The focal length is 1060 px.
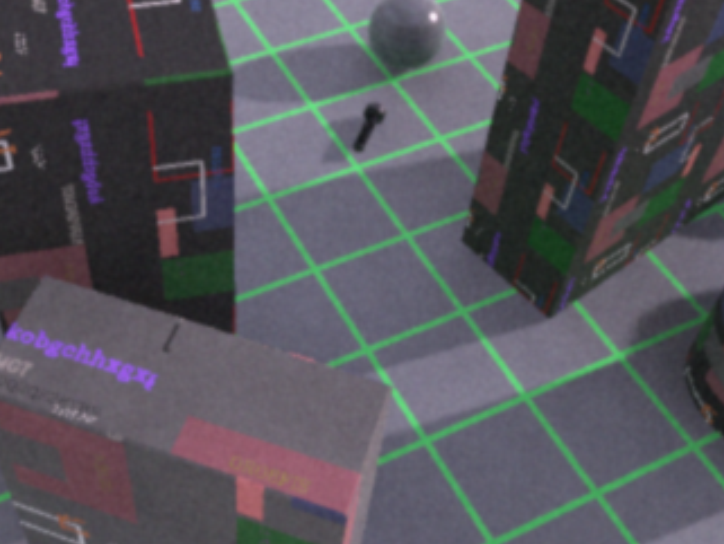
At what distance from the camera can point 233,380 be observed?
0.26 m

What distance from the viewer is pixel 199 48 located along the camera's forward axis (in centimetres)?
26.8

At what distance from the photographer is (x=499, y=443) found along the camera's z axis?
1.480 feet

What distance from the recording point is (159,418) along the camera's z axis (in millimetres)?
252

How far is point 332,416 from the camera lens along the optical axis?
0.26 m

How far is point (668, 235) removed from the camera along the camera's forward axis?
1.741 feet
